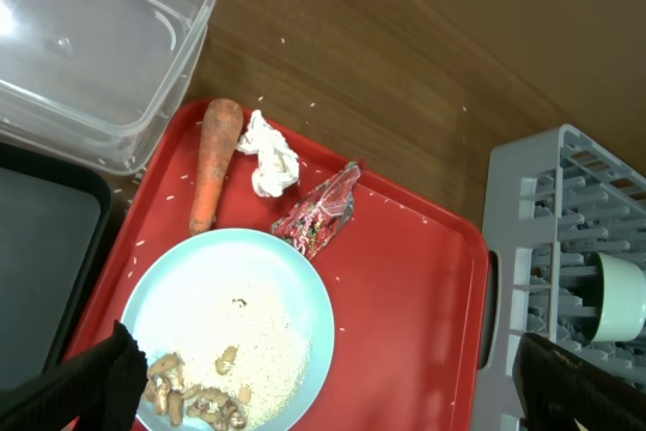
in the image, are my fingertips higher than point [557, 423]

Yes

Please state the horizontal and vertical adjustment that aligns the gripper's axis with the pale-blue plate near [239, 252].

8.3 cm to the left / 11.4 cm down

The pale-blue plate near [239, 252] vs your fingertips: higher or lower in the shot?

Higher

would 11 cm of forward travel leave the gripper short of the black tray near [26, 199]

Yes

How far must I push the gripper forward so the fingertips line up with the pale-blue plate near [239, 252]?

About 23.5 cm

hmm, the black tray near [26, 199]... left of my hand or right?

Left

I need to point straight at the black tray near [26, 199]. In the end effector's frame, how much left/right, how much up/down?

23.3 cm to the left / 4.6 cm down

